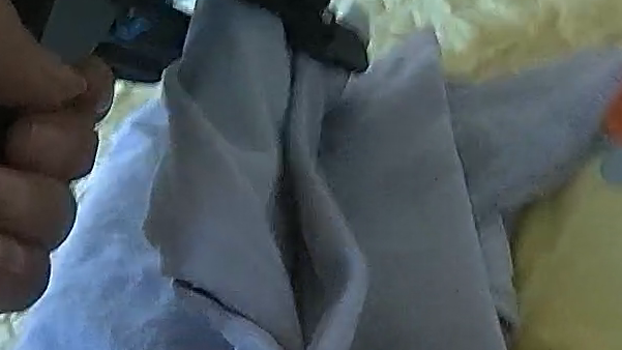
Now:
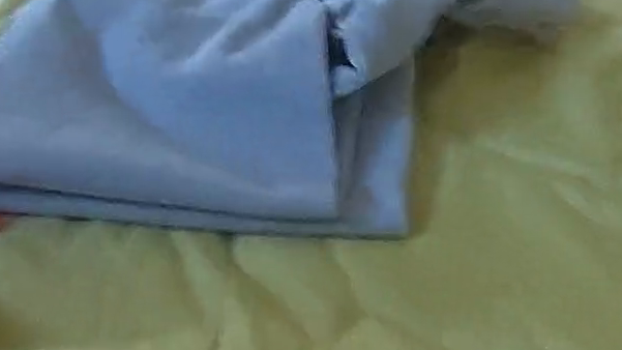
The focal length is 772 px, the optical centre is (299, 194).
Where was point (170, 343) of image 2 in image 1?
out of view
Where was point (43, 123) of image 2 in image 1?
out of view
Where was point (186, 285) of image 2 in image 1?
out of view
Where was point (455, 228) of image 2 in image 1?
out of view
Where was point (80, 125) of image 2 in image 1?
out of view
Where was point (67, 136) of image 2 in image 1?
out of view
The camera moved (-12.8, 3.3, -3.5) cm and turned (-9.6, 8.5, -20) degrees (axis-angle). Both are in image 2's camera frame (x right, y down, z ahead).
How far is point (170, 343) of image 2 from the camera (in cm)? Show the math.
Match in image 1: out of view, so can't triangulate
Depth ≈ 18.4 cm
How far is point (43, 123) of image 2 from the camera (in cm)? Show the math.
Match in image 1: out of view, so can't triangulate
Depth ≈ 22.9 cm
